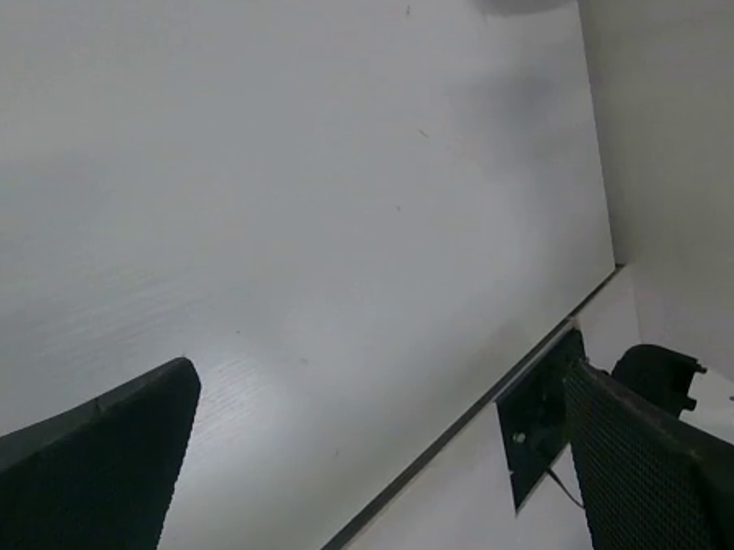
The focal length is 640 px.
Along the viewing direction, how far away is the spot at <537, 454>?
From the viewpoint of this photo, the spot at <537, 454> is 65.6 cm away.
Along the viewing direction, how far away is the spot at <604, 10>?
From the viewpoint of this photo, the spot at <604, 10> is 77.3 cm away.
Along the viewing direction, how far away is the spot at <636, 8>?
From the viewpoint of this photo, the spot at <636, 8> is 74.9 cm away.
Along the viewing direction, how far away is the spot at <336, 66>?
From the viewpoint of this photo, the spot at <336, 66> is 45.2 cm away.
Along the viewing direction, how far away is the spot at <129, 482>?
From the viewpoint of this photo, the spot at <129, 482> is 11.4 cm away.
Along the viewing direction, how far away is the spot at <534, 412>?
From the viewpoint of this photo, the spot at <534, 412> is 64.9 cm away.
Estimate the distance from the camera to the spot at <393, 85>.
The spot at <393, 85> lies at roughly 50.0 cm from the camera.
